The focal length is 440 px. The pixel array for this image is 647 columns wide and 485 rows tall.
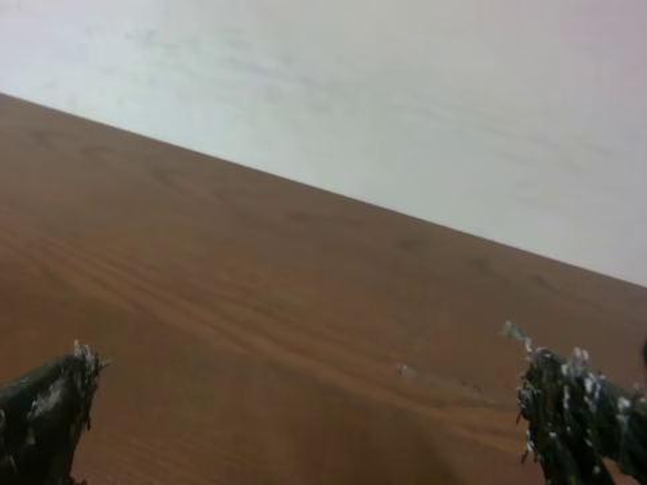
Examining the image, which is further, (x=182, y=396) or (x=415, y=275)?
(x=415, y=275)

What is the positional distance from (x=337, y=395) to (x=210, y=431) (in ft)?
0.312

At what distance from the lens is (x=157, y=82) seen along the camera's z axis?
0.627 meters

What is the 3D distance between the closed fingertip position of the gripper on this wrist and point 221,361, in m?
0.245

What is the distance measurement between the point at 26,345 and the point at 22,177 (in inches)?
11.02

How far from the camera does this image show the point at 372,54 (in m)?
0.547

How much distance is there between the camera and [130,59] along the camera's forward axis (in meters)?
0.620

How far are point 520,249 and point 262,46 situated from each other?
44.2 centimetres

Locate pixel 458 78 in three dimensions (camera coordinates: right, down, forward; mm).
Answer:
(163, -198, 538)

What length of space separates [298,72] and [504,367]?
427 mm

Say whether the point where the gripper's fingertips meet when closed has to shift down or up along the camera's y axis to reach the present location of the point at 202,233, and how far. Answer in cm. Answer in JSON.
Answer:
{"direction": "up", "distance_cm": 4.4}

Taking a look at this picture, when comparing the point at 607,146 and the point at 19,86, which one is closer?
the point at 607,146

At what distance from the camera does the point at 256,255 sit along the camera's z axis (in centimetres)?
45.5

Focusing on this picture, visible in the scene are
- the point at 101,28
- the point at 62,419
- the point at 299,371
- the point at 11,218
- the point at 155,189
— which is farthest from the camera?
the point at 101,28

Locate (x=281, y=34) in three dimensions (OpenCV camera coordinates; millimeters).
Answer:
(-55, -269, 560)

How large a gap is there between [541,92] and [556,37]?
59 millimetres

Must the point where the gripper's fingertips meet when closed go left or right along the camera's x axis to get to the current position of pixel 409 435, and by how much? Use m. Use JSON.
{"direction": "right", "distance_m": 0.065}

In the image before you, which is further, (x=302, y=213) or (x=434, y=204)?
(x=434, y=204)

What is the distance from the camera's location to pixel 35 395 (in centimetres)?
7.4

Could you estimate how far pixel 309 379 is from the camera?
0.329 meters

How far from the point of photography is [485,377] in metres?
0.375

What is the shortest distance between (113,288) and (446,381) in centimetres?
28.7

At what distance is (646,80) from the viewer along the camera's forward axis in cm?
49.9

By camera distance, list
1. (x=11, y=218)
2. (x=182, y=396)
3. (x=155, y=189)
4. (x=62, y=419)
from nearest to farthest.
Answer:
(x=62, y=419)
(x=182, y=396)
(x=11, y=218)
(x=155, y=189)

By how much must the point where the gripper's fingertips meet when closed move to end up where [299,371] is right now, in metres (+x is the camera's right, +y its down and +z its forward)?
(-0.012, 0.064, 0.239)

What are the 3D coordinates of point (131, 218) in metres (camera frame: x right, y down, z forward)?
(-0.208, -0.025, 0.460)

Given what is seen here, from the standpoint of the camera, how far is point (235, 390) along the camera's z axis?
30.4cm
